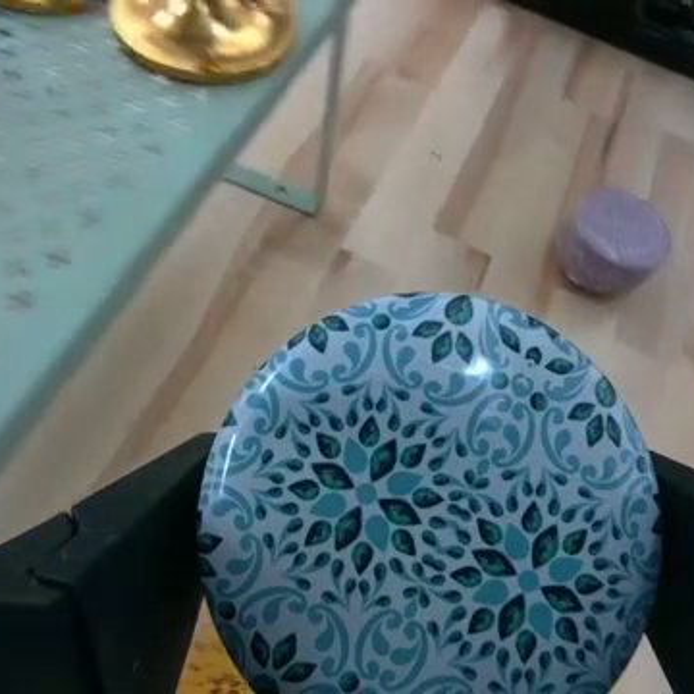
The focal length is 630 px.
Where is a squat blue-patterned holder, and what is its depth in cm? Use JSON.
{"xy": [436, 490], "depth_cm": 7.9}
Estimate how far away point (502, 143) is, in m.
0.453
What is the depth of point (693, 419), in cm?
36.6
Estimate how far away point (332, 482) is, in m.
0.079
